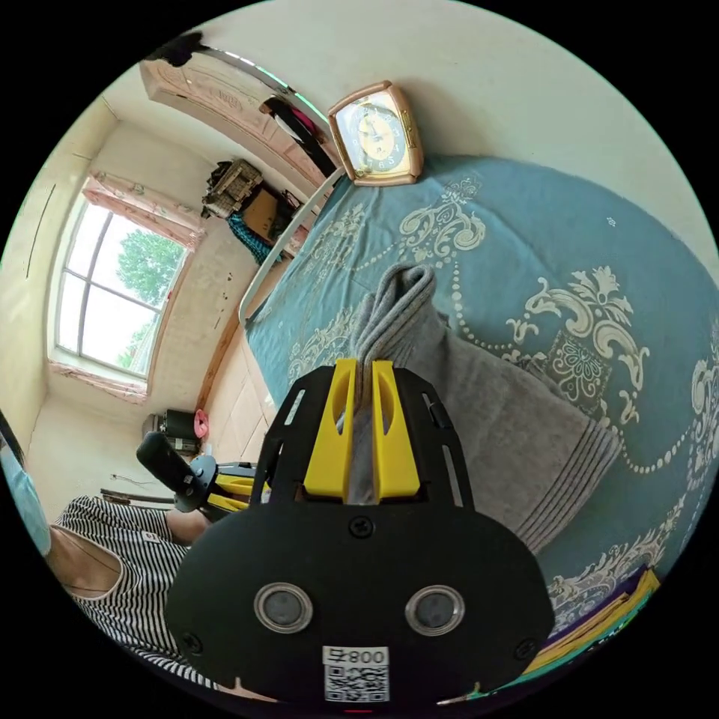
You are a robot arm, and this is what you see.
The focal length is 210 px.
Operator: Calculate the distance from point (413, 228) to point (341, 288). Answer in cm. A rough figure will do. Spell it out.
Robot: twenty-nine centimetres
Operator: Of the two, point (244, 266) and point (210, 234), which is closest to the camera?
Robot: point (210, 234)
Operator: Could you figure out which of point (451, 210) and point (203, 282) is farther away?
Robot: point (203, 282)
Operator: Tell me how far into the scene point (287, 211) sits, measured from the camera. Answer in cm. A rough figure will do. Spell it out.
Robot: one hundred eighty-seven centimetres
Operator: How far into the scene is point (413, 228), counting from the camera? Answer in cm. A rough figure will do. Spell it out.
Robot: fifty-three centimetres
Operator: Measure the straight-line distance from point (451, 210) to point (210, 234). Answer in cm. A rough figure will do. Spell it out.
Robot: three hundred fifteen centimetres
